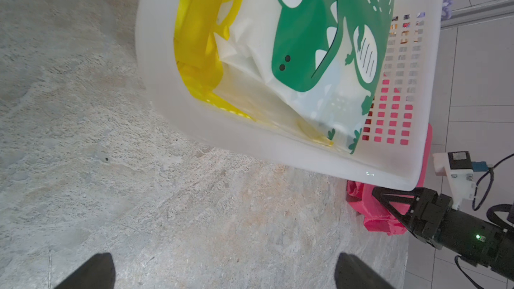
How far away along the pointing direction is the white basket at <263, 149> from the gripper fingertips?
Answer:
around 3.8 centimetres
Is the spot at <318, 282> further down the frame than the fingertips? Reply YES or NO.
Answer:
YES
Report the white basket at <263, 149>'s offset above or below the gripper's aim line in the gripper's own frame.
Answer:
up by 2.3 centimetres
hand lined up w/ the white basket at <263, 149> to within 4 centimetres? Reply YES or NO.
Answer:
YES
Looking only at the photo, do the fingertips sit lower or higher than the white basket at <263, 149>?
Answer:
lower
